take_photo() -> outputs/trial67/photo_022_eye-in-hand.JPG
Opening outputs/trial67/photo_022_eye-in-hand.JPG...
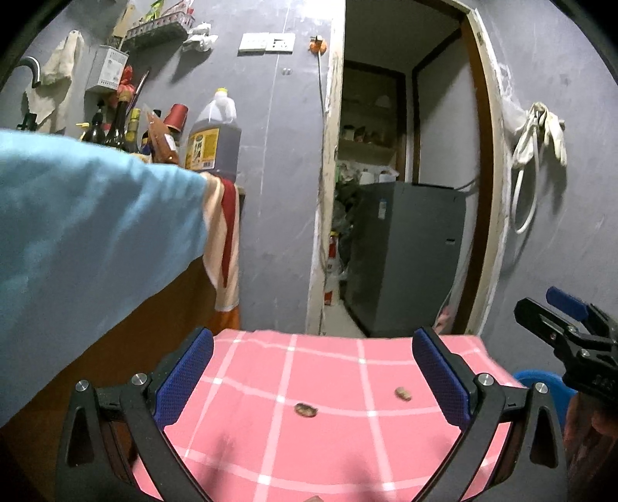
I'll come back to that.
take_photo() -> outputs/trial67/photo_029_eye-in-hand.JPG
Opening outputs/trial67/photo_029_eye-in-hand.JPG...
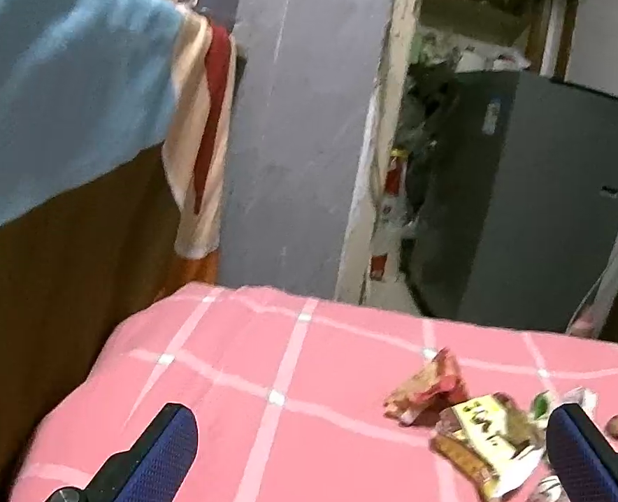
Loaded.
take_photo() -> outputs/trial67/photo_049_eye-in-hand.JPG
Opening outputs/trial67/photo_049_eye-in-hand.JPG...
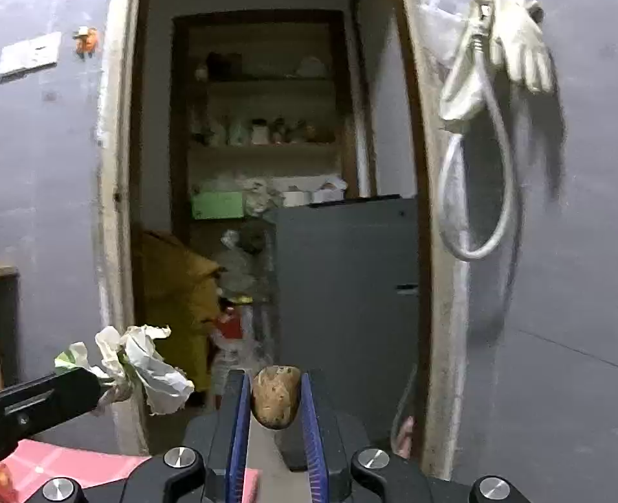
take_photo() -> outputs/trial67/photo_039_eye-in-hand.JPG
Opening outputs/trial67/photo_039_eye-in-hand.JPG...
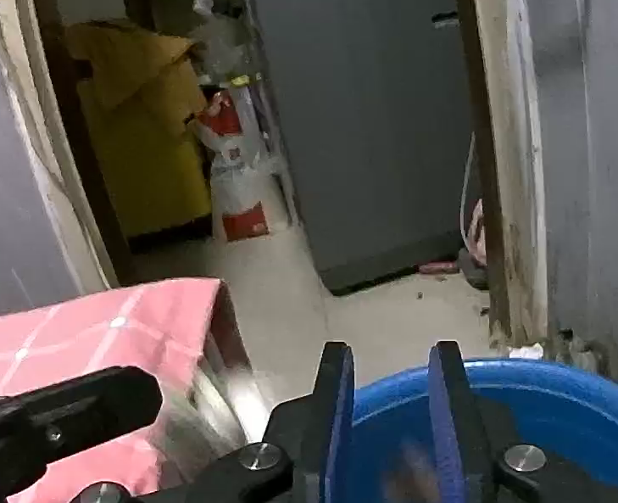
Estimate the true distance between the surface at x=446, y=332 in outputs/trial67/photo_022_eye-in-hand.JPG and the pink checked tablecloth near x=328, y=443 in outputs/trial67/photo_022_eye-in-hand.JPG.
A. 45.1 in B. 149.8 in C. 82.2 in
A

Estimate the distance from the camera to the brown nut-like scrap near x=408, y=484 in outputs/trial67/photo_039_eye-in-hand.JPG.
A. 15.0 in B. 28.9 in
A

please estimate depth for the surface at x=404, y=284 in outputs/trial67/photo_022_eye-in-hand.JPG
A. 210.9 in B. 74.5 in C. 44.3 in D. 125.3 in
C

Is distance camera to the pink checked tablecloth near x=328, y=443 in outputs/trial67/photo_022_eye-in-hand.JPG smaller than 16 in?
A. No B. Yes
B

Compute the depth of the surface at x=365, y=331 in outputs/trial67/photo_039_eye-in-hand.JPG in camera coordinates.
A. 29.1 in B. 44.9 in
B

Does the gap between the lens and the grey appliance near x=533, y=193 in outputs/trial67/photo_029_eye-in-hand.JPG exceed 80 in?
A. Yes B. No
B

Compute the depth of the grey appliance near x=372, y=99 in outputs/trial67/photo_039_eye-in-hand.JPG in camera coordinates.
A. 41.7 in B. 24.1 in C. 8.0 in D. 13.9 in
A

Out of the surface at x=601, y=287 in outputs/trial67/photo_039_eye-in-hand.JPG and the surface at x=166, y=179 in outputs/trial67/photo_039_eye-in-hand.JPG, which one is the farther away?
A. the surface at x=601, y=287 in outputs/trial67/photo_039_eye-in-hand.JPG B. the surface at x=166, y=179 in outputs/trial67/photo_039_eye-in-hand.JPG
B

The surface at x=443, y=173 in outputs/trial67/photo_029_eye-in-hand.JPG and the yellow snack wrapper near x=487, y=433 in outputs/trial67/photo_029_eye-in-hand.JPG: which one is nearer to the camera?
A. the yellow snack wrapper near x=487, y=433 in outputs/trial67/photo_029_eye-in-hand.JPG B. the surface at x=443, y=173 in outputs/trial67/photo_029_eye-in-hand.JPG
A

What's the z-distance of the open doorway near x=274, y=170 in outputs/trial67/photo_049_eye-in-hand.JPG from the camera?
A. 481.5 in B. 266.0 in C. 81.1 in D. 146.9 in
C

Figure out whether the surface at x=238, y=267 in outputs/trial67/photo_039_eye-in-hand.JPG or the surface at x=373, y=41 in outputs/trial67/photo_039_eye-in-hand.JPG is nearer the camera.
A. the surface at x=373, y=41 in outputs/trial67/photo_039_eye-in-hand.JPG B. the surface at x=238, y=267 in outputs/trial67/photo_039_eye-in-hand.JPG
A

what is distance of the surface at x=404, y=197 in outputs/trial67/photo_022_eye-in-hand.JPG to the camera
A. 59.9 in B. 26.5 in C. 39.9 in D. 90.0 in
C

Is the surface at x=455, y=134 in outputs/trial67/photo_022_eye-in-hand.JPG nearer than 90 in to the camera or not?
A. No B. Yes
B

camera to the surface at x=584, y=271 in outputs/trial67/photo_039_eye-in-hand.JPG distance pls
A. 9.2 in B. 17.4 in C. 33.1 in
C

